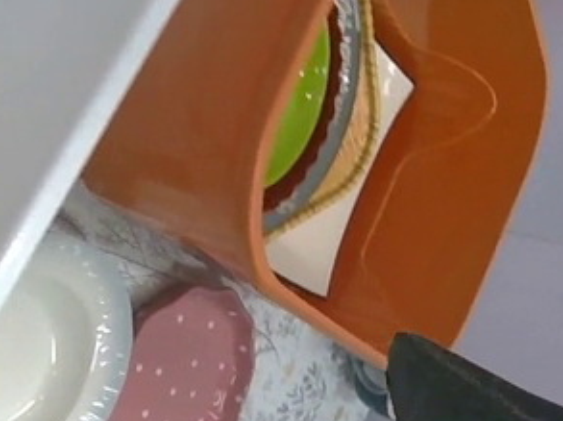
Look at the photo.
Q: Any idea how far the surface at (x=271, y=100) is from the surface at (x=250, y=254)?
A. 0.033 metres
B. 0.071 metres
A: B. 0.071 metres
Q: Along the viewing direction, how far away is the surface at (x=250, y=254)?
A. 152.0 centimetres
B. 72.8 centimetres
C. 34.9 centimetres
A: C. 34.9 centimetres
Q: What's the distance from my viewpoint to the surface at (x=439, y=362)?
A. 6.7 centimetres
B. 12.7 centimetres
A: B. 12.7 centimetres
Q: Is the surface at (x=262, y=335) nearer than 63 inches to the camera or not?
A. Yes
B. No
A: A. Yes
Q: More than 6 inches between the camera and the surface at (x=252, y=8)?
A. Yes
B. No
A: A. Yes
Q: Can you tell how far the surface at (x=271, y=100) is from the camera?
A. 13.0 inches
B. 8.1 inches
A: A. 13.0 inches
